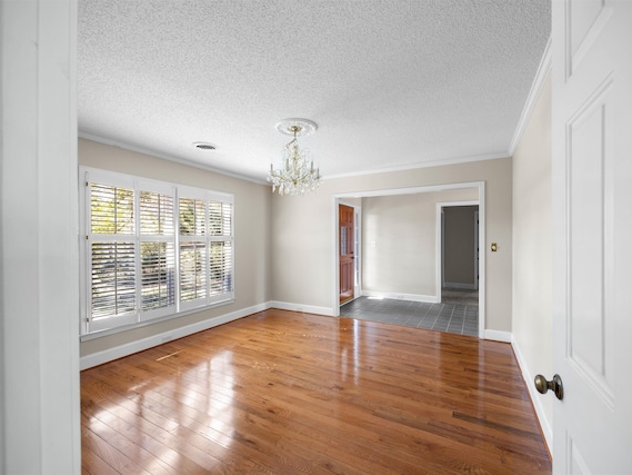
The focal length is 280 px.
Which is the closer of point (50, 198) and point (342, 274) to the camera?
point (50, 198)

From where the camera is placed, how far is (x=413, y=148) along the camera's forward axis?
350cm

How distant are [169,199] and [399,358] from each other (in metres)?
3.58

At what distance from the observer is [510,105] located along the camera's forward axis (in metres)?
2.35

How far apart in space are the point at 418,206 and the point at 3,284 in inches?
252

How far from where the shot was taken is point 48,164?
0.41 metres

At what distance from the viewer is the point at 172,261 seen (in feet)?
12.7

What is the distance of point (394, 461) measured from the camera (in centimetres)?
173

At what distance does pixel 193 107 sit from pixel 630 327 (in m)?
2.85

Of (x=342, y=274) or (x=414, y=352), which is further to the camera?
(x=342, y=274)

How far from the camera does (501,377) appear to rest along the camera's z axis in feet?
8.76

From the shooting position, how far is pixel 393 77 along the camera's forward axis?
1.95m

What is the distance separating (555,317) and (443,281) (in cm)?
756

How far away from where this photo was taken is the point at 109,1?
54.8 inches

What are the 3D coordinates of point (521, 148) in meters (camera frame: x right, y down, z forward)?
(2.21, -0.95, 2.89)

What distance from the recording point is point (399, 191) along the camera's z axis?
14.6 feet

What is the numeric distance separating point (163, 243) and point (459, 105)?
3735 millimetres

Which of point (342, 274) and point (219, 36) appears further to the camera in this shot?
point (342, 274)

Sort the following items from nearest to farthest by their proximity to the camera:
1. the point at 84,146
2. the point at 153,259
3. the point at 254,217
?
the point at 84,146 < the point at 153,259 < the point at 254,217

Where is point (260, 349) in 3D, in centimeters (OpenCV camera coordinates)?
(-69, 142, 357)

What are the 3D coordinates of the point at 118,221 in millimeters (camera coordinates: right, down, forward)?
(-2264, -179, 3315)

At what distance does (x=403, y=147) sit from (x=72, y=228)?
3.52 metres

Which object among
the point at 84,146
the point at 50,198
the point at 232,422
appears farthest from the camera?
the point at 84,146
